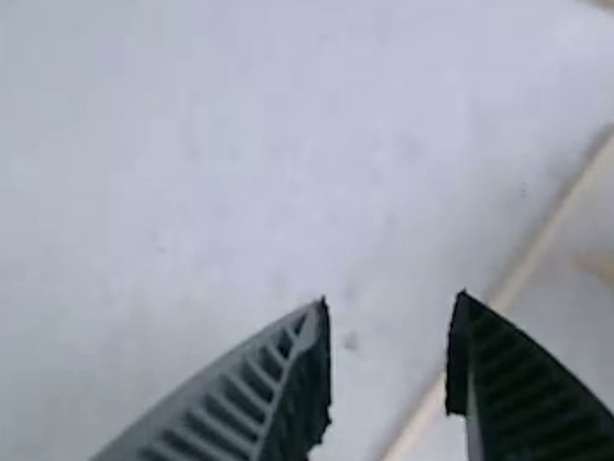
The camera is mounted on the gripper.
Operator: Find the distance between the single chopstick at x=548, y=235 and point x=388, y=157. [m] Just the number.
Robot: 0.056
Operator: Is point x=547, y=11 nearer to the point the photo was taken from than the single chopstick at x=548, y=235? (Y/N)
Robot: N
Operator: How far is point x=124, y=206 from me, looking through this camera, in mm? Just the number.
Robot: 257
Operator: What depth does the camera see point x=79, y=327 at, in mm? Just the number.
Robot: 237
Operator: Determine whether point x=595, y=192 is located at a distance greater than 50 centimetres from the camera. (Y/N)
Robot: N
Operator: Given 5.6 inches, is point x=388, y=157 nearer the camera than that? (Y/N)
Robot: N
